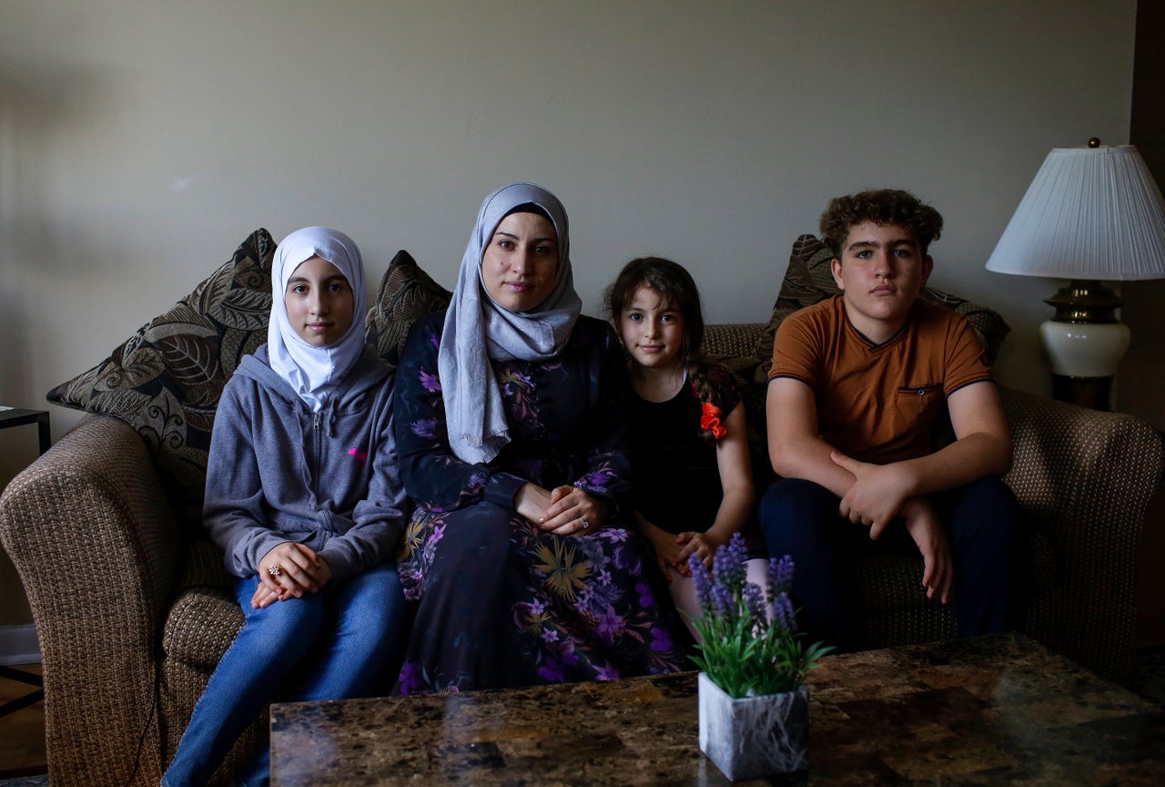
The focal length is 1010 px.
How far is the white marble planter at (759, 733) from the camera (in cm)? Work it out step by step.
Edge pixels: (698, 726), (808, 726)
True size ~ 12.2 cm
Size in the image = 808 - 698 = 110 px
Distance from the camera = focal length * true size / size in the image = 1010 * 12.2 / 110 = 112.0 cm
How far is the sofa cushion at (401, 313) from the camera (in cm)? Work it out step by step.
Edge pixels: (427, 274), (367, 341)
True size ~ 20.7 cm
Size in the image = sqrt((427 - 367)**2 + (341 - 274)**2) = 90 px
Distance from the camera = focal length * true size / size in the image = 1010 * 20.7 / 90 = 232.3 cm
